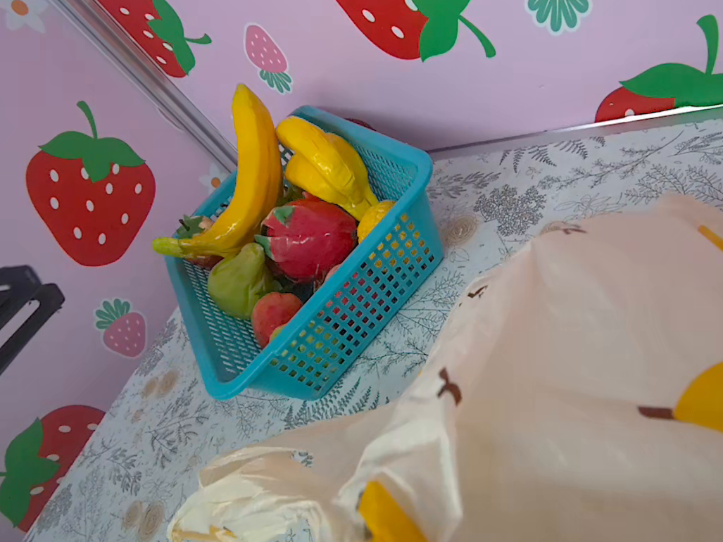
Taking depth into account, pixel (108, 419) and pixel (486, 59) are 67 centimeters apart.
Of pixel (299, 131) and pixel (556, 32), the shallower in depth is pixel (556, 32).
From pixel (109, 531) to pixel (299, 131) it is 46 centimeters.
From the viewpoint of this photo, pixel (486, 59) is 49 centimeters away.
